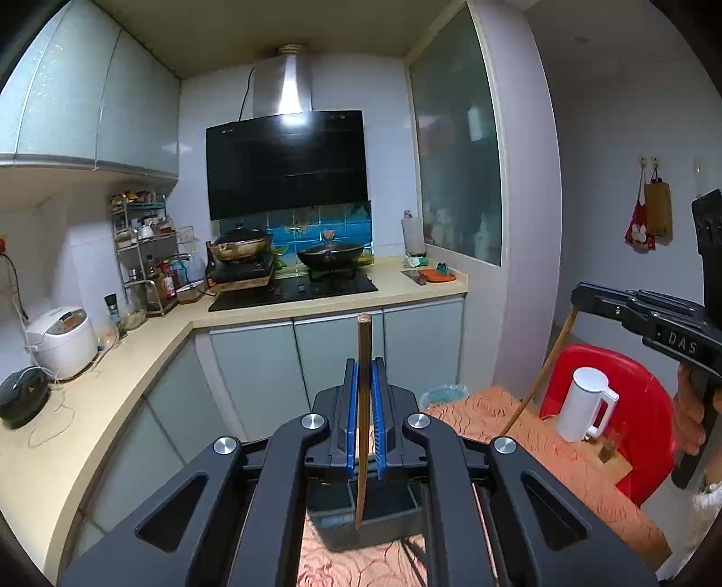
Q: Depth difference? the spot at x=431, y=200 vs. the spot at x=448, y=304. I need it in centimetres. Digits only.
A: 24.2
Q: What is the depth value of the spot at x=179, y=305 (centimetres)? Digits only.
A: 118.0
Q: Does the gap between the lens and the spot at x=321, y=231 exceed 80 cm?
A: Yes
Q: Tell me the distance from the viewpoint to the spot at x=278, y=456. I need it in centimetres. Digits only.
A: 6.5
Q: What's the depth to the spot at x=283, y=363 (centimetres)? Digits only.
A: 112.0
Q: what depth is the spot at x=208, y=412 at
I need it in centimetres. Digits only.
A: 100.4
